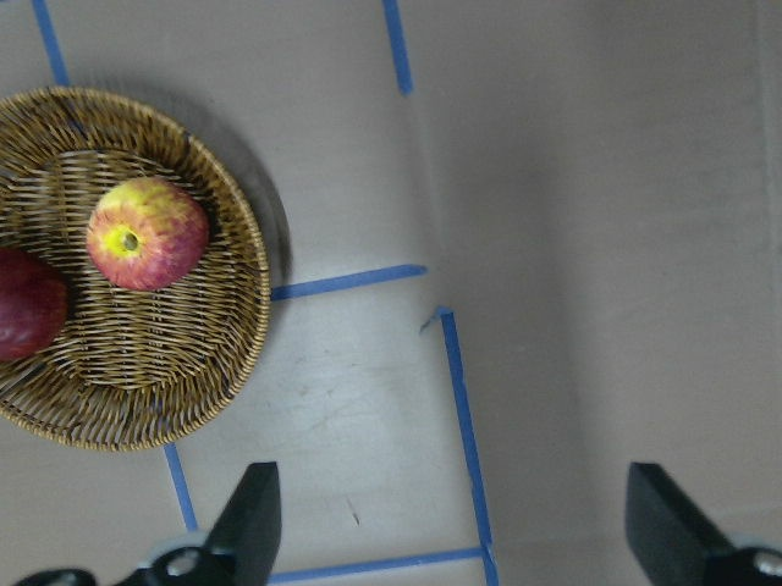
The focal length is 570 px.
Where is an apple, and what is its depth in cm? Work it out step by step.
Pixel: (148, 231)
Edge pixels: (104, 275), (186, 193)
Apparent size = sqrt((186 - 104)^2 + (275 - 193)^2) = 116 px
True size ≈ 7.2 cm
Depth = focal length * true size / apparent size = 570 * 7.2 / 116 = 35.4 cm
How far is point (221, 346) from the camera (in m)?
0.422
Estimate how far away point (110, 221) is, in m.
0.344
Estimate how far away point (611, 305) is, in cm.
41.5
